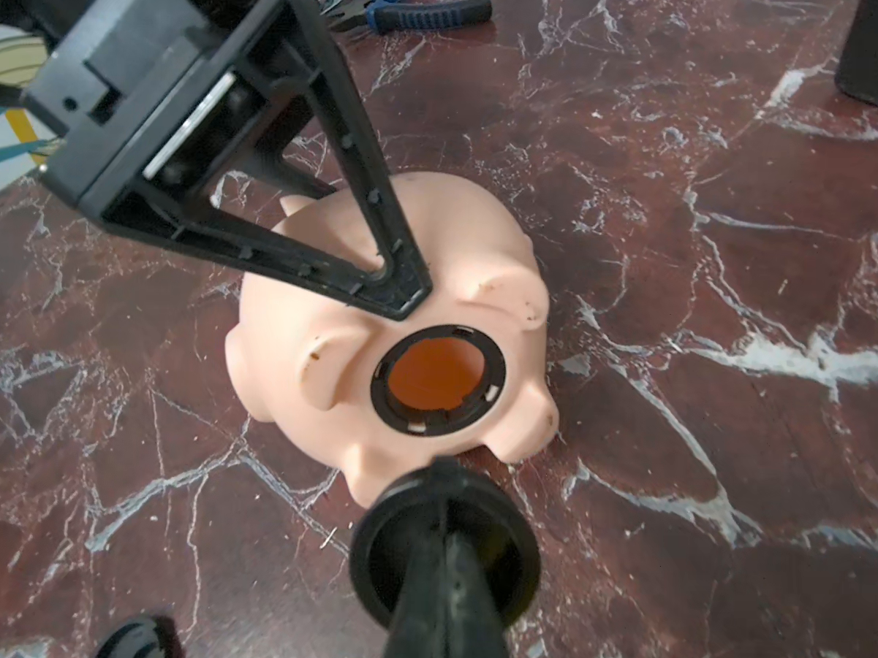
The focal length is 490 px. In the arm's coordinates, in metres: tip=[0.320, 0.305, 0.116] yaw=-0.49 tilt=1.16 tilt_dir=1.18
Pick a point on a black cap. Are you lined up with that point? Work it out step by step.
Black cap: pixel (381, 567)
Spot straight below the gripper: (508, 628)
Gap right in the picture ~ -0.011 m
Gap up in the picture ~ -0.001 m
Picture right, in the arm's axes = (cos(yaw), sin(yaw)) = (cos(-0.49), sin(-0.49)) = (0.882, -0.471)
Picture up, in the arm's axes = (-sin(yaw), cos(yaw)) = (0.471, 0.882)
Move = gap right * picture right + gap up * picture up = -0.011 * (0.882, -0.471) + (-0.001) * (0.471, 0.882) = (-0.010, 0.004) m
Goal = tip + move = (0.320, 0.305) + (-0.010, 0.004) = (0.310, 0.309) m
Distance to move = sqrt((-0.010)**2 + 0.004**2) = 0.011 m
Lined up (within 0.02 m)? 0.011 < 0.02, so yes
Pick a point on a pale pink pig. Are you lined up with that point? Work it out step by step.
Pale pink pig: pixel (458, 242)
Spot straight below the gripper: (508, 628)
Gap right in the picture ~ 0.003 m
Gap up in the picture ~ 0.082 m
Picture right, in the arm's axes = (cos(yaw), sin(yaw)) = (cos(-0.49), sin(-0.49)) = (0.882, -0.471)
Picture up, in the arm's axes = (-sin(yaw), cos(yaw)) = (0.471, 0.882)
Move = gap right * picture right + gap up * picture up = 0.003 * (0.882, -0.471) + 0.082 * (0.471, 0.882) = (0.041, 0.071) m
Goal = tip + move = (0.320, 0.305) + (0.041, 0.071) = (0.361, 0.376) m
Distance to move = sqrt(0.041**2 + 0.071**2) = 0.082 m
Lined up (within 0.02 m)? 0.082 >= 0.02, so no
